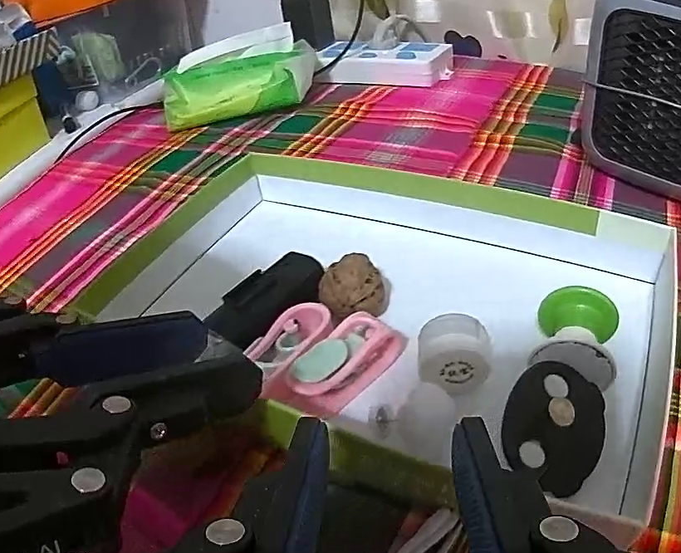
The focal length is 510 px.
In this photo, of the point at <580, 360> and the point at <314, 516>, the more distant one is the point at <580, 360>.
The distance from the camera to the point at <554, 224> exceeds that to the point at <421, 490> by 3.2 inches.
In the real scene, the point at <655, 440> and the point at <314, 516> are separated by 4.3 inches, point to point.
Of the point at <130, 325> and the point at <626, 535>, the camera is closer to the point at <626, 535>.
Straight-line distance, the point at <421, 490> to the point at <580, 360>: 2.9 inches.
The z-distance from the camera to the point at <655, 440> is 5.1 inches.
